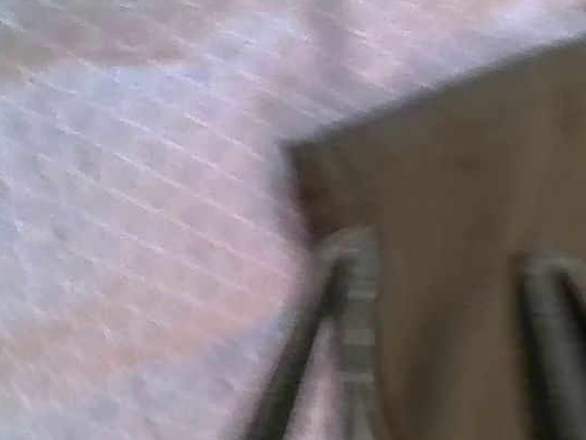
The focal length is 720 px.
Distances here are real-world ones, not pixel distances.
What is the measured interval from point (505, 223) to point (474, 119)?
28 millimetres

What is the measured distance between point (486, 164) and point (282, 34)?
0.059 m

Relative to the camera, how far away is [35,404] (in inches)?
6.08

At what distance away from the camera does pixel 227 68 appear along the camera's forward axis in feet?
0.521

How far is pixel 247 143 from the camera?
0.161m

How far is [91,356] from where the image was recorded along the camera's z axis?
15.7 centimetres

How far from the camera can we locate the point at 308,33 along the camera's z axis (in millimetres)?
163

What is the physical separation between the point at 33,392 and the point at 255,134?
0.072m

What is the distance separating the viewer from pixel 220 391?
16.6 cm

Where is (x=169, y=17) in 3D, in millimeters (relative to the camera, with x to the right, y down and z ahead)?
(-25, -42, 155)

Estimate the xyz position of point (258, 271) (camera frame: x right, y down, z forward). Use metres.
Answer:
(-0.008, 0.012, 0.165)

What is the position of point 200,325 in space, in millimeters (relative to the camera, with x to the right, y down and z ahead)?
(-21, 24, 163)

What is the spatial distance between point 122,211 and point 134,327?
0.083 feet

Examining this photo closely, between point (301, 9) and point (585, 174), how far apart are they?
8.6cm

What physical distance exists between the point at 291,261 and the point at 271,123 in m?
0.031

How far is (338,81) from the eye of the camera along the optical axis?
0.542 feet

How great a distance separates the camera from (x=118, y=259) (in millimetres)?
156

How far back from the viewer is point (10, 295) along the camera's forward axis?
0.151m
